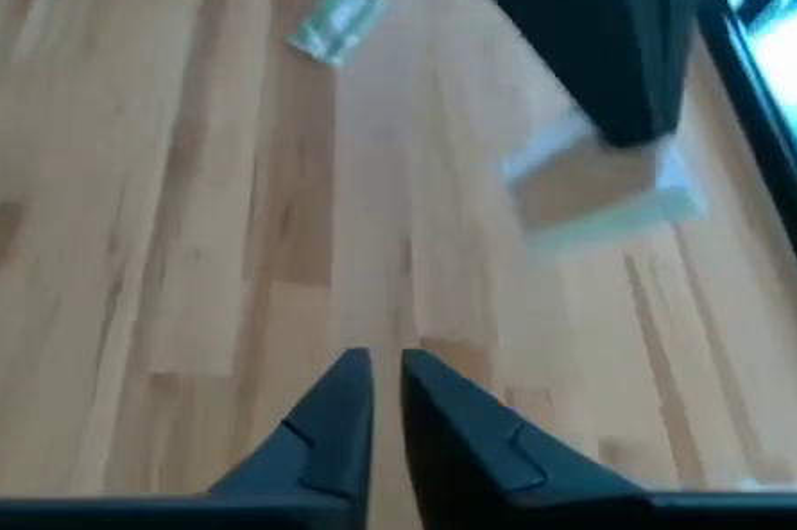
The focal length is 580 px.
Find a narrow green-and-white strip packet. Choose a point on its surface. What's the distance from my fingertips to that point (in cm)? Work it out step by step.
Where the fingertips would meet: at (393, 371), depth ≈ 10.9 cm
Narrow green-and-white strip packet: at (335, 27), depth ≈ 37.6 cm
Forward = object depth - fingertip depth = 37.6 - 10.9 = 26.7 cm
Right of the fingertips ≈ -1.2 cm
Down from the fingertips ≈ -17.7 cm
Distance = √(forward² + right² + down²) = √(26.7² + (-1.2)² + (-17.7)²) = 32.1 cm
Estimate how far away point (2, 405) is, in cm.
22.5
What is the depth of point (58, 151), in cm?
28.3
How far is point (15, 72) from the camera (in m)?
0.298
